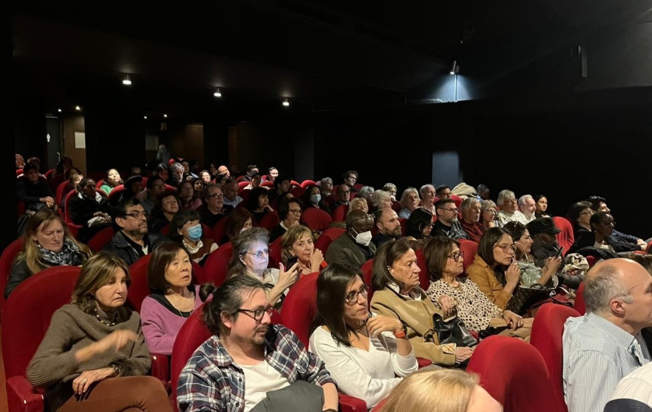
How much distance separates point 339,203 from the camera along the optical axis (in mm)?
7867

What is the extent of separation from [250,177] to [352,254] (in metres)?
6.68

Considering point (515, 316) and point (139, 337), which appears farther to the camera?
point (515, 316)

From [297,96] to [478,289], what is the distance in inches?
314

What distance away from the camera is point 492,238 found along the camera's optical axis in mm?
3822

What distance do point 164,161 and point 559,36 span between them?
8.72m

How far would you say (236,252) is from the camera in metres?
3.41

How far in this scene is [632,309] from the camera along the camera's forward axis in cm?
195

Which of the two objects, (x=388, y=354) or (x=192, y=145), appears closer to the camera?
(x=388, y=354)

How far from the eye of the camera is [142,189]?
6754mm

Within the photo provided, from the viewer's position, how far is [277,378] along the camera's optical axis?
2012mm

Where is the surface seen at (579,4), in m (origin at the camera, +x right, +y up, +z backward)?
(3.88, 3.08, -8.28)

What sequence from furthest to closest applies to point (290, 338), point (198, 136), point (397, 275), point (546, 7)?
point (198, 136) → point (546, 7) → point (397, 275) → point (290, 338)

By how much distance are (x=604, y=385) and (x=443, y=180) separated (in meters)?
9.23

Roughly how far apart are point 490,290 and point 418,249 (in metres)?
0.56

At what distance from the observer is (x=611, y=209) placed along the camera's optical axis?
9555 mm

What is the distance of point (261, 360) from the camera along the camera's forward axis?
2.03 m

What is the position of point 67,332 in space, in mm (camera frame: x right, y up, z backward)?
(-1016, -497, -2129)

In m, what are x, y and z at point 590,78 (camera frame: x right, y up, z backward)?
(4.27, 2.06, -8.73)

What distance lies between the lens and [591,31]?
8.70 meters

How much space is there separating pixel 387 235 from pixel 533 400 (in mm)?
2842

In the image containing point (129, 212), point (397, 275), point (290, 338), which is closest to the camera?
point (290, 338)

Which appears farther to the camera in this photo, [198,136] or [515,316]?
[198,136]
